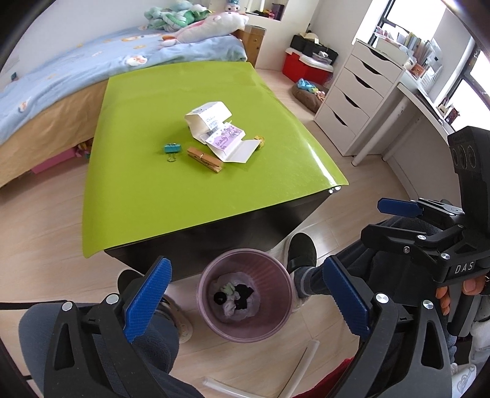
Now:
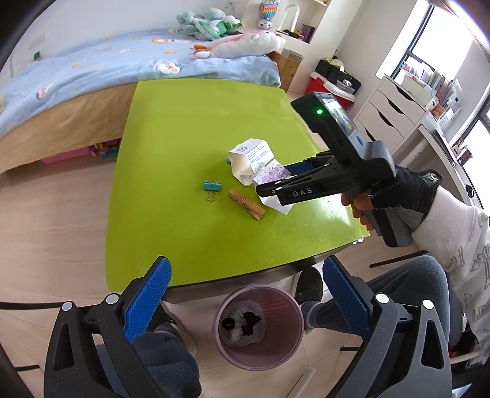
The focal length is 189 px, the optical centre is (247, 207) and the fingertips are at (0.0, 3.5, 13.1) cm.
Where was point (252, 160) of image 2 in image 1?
[207, 118]
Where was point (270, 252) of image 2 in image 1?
[231, 201]
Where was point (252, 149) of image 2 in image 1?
[207, 109]
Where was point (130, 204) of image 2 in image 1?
[100, 179]
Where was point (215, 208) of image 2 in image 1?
[175, 167]
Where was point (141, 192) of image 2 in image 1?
[110, 166]
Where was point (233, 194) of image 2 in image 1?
[192, 151]
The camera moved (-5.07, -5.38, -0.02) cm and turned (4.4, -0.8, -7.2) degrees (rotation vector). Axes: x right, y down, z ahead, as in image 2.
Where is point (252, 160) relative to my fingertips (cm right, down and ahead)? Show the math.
Same point in image 1: (207, 118)
Lens distortion: too large to triangulate
Depth ≈ 27.8 cm
Right of the camera ≈ 0.8 cm
Down from the camera ≈ -7.2 cm
From the fingertips = (right, down, depth) - fingertips = (0.8, -7.2, 27.8) - (0.0, 3.5, 13.1) = (0.8, -10.7, 14.7) cm
Between the fingers? no
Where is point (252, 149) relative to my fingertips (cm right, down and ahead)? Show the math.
Same point in image 1: (207, 109)
Lens distortion: too large to triangulate
Depth ≈ 28.2 cm
Right of the camera ≈ 0.8 cm
Down from the camera ≈ -9.0 cm
From the fingertips = (right, down, depth) - fingertips = (0.8, -9.0, 28.2) - (0.0, 3.5, 13.1) = (0.8, -12.5, 15.1) cm
Between the fingers? no
